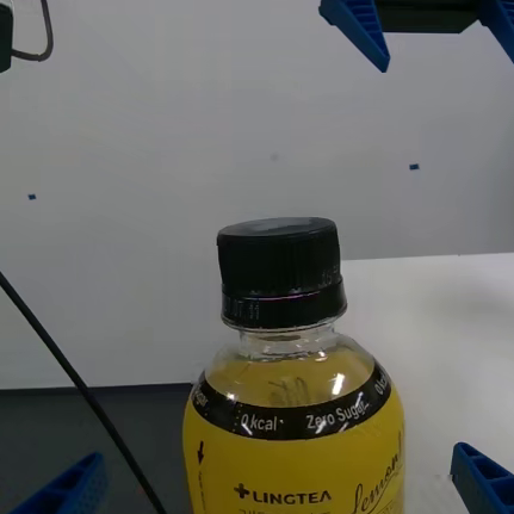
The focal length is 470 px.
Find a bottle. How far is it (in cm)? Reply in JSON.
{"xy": [292, 478], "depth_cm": 10.6}
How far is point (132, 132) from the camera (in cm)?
159.5
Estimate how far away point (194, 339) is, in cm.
188.9
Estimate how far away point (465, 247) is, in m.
1.700
